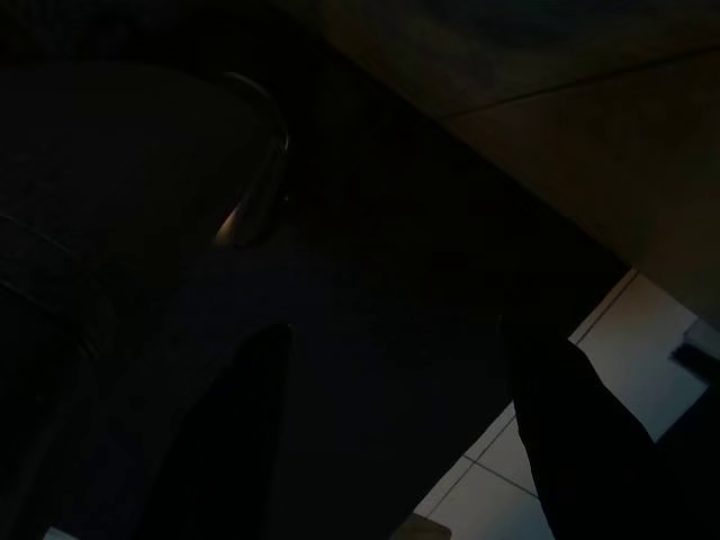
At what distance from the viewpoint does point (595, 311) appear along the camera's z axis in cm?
65.0

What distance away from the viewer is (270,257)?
580 mm

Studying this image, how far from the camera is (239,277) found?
0.58 m

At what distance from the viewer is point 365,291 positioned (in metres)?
0.59

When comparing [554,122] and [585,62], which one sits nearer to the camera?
[585,62]

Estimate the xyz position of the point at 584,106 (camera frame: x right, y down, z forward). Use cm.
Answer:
(10.1, -7.1, 20.5)

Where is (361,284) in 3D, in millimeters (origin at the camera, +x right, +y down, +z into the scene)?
(1, 25, 593)

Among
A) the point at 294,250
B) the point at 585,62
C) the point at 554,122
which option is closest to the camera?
the point at 585,62

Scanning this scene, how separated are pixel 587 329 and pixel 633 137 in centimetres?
52.6

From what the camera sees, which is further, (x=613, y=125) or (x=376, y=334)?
(x=376, y=334)

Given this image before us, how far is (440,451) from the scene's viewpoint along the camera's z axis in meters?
0.65

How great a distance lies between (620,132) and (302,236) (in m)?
0.42

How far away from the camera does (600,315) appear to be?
65.9 centimetres

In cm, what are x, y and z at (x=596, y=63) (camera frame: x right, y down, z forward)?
(8.8, -7.5, 16.8)

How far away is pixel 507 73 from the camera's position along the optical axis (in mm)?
225

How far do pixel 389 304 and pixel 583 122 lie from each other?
0.41 meters

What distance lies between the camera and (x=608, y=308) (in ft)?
2.15

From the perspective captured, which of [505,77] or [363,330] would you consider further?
[363,330]

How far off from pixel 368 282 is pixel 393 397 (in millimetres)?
166

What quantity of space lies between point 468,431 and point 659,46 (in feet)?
1.94

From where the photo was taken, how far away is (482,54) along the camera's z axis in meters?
0.22

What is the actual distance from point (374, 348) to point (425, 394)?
100 mm

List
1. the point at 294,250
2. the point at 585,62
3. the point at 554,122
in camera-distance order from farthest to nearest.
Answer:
the point at 294,250, the point at 554,122, the point at 585,62
